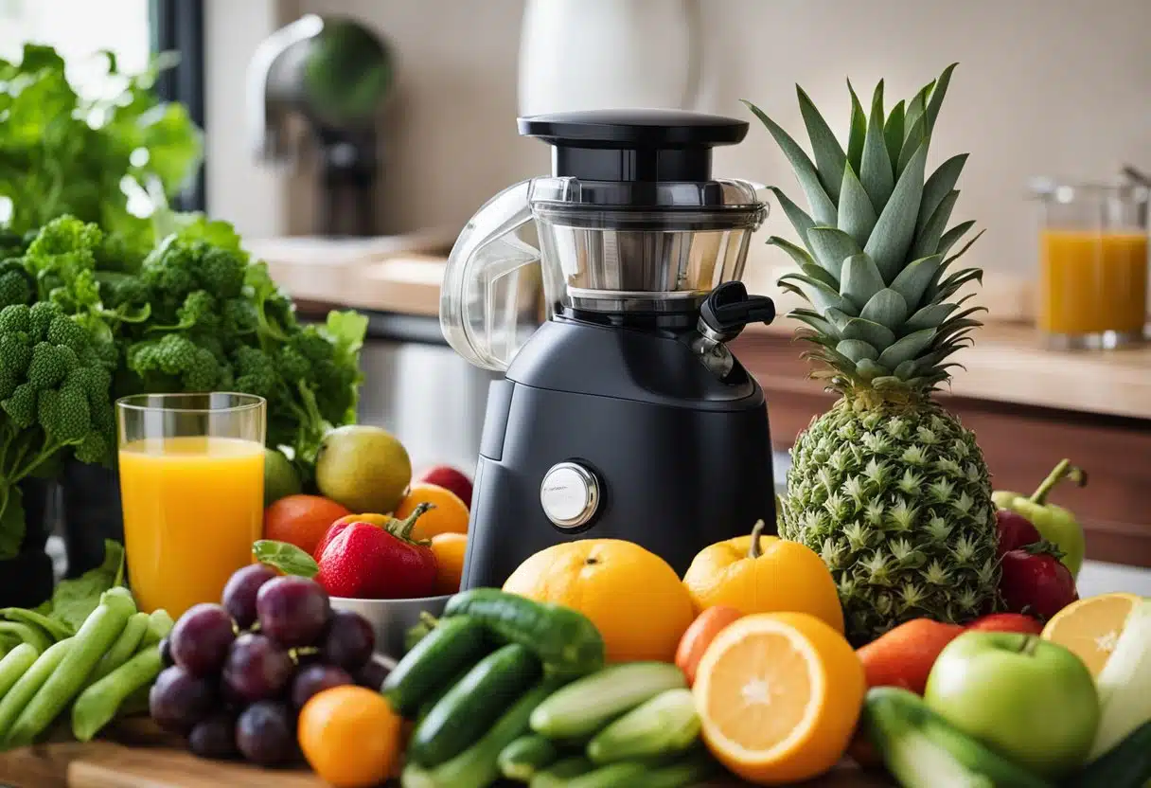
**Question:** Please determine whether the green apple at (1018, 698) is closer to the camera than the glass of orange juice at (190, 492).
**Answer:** Yes.

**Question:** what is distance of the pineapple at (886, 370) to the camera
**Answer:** 113.7 centimeters.

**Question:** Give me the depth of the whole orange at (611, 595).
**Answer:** 100.9 centimeters.

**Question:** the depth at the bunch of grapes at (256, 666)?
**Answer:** 98.0 centimeters.

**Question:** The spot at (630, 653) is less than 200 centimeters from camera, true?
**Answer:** Yes.

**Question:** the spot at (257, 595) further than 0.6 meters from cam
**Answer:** Yes.

